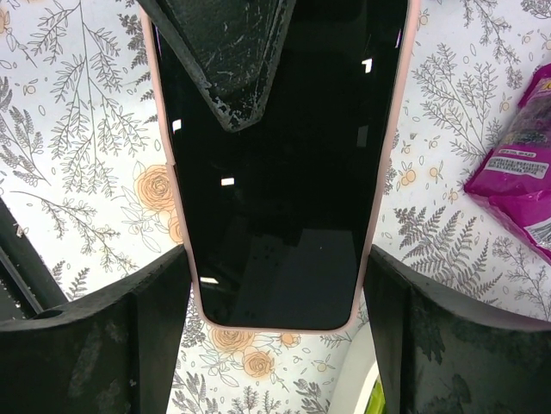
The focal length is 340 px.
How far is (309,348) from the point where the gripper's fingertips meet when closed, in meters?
0.216

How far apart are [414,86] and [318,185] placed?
0.242m

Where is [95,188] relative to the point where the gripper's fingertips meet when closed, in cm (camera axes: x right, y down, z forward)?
(-14.9, -3.8, 12.7)

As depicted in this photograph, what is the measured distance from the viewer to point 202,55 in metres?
0.089

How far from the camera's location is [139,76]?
269 mm

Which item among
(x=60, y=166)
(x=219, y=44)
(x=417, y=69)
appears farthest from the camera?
(x=417, y=69)

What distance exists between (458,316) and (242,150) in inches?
3.12

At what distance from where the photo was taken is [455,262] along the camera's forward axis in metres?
0.342

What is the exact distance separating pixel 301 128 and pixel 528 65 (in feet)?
1.106

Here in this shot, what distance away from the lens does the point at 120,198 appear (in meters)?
0.280

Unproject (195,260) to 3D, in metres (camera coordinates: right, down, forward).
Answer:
(-0.035, 0.021, 0.139)

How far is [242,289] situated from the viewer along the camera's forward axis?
145 mm

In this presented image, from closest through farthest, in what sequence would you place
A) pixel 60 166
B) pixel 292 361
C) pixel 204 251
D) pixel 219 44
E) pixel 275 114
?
1. pixel 219 44
2. pixel 275 114
3. pixel 204 251
4. pixel 60 166
5. pixel 292 361

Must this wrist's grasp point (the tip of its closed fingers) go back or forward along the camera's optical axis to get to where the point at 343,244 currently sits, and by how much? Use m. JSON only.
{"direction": "back", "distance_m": 0.018}

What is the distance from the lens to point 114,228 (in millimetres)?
283

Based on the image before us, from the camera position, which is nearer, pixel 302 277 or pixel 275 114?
pixel 275 114

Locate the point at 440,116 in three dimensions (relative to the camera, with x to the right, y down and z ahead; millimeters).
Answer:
(152, -89, 316)

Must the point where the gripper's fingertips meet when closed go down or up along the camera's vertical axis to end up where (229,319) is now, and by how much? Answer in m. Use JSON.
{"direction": "down", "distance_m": 0.030}

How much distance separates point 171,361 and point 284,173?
77 mm

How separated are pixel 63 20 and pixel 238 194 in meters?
0.243

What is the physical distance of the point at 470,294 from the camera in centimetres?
35.1

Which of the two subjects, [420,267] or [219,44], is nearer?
[219,44]

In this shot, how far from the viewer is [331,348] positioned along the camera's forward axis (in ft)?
1.093

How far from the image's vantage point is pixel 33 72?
0.257 m

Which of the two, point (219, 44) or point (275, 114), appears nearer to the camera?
point (219, 44)

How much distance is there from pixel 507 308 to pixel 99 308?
1.354 feet

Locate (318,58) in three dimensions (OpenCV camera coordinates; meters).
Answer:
(0.012, -0.045, 0.099)
